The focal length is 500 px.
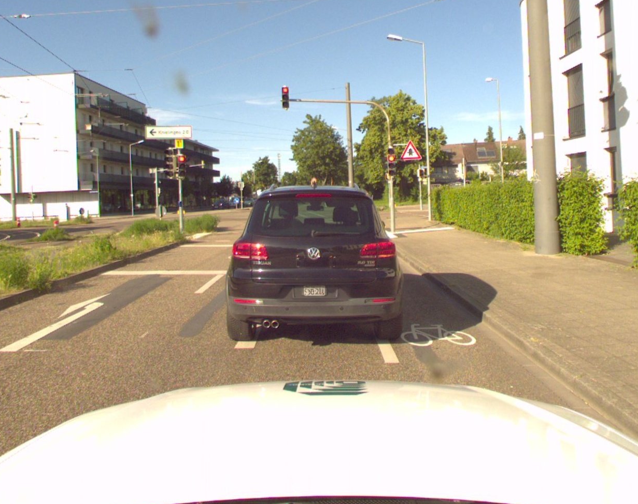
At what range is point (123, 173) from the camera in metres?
68.1

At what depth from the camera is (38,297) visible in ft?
25.9

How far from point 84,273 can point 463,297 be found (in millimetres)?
7053

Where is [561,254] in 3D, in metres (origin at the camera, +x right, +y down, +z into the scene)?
(5.02, 0.01, 10.51)

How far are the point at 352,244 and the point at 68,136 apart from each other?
59.6m

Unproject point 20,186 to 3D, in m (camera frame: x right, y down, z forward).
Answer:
(-33.80, -7.41, 56.42)

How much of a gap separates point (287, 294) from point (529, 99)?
8.14 meters

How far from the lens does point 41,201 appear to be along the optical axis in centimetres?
5829

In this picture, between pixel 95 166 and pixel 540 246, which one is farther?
pixel 95 166

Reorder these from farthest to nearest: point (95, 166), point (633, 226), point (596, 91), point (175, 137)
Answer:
point (95, 166)
point (175, 137)
point (596, 91)
point (633, 226)

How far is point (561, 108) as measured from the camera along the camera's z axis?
17.3 metres

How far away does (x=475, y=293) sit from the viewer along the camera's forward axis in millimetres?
7253

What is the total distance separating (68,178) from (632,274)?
5905 cm

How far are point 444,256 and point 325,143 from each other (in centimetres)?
5712

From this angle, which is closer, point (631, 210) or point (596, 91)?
point (631, 210)

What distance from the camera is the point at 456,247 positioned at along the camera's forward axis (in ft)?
42.3

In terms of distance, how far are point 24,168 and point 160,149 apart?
77.1ft

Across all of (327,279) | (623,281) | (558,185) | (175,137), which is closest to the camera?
(327,279)

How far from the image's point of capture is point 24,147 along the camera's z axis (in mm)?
55879

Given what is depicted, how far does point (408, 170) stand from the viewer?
48.3 metres

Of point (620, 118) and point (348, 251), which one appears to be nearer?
point (348, 251)

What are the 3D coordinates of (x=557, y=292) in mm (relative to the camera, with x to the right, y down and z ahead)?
(3244, 516, 6950)

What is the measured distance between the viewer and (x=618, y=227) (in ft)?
28.0
